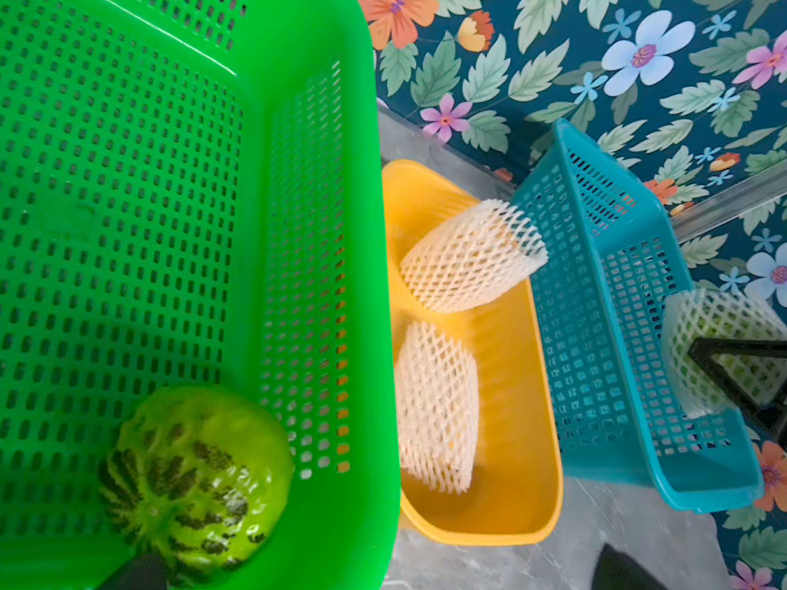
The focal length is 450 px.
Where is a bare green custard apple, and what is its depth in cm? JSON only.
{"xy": [194, 482], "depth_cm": 16.0}
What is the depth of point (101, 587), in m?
0.071
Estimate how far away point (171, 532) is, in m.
0.160
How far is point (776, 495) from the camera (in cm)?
62.1
